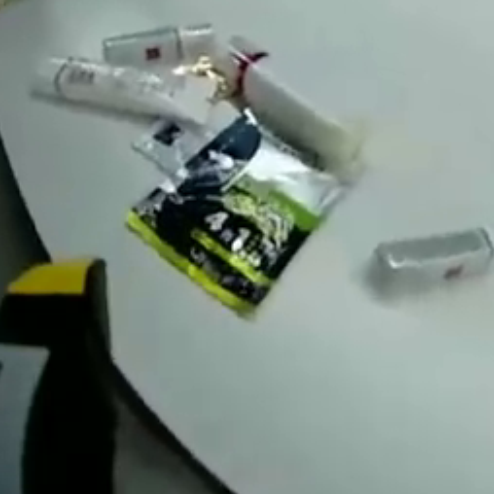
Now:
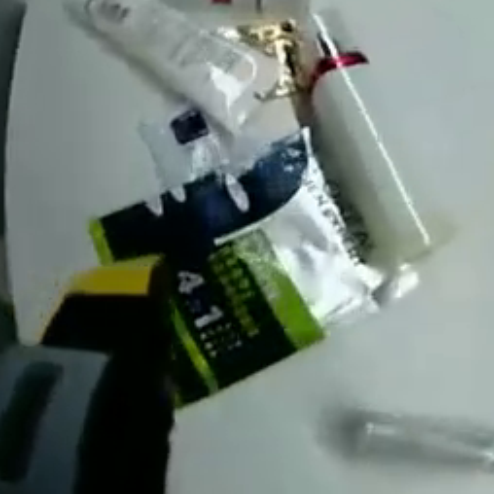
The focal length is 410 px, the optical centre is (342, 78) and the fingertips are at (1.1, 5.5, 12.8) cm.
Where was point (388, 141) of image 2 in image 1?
[302, 93]
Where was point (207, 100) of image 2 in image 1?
[176, 111]
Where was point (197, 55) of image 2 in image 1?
[157, 86]
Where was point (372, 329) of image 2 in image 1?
[352, 204]
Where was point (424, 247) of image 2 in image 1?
[355, 146]
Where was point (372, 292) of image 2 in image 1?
[339, 184]
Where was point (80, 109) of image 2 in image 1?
[78, 152]
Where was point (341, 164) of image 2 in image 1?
[278, 119]
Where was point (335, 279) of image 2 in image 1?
[311, 185]
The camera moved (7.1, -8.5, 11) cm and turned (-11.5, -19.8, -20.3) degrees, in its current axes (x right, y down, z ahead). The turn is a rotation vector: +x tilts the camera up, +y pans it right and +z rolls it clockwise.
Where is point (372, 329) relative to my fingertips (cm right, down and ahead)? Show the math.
In image 1: (352, 204)
Lens distortion: too large to triangulate
Estimated depth ≈ 19.4 cm
Right of the camera ≈ 1.7 cm
Down from the camera ≈ 13.8 cm
From the fingertips = (right, down, depth) - fingertips = (1.7, 13.8, 19.4) - (1.1, 5.5, 12.8) = (0.6, 8.3, 6.6) cm
Would the fingertips close on that exact spot? no
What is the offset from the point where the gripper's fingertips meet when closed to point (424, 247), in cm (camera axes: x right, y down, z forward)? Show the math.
In image 1: (355, 146)
Lens distortion: too large to triangulate
Estimated depth ≈ 20.6 cm
Right of the camera ≈ 4.5 cm
Down from the camera ≈ 9.2 cm
From the fingertips = (right, down, depth) - fingertips = (4.5, 9.2, 20.6) - (1.1, 5.5, 12.8) = (3.4, 3.7, 7.8) cm
Would the fingertips close on that exact spot? no
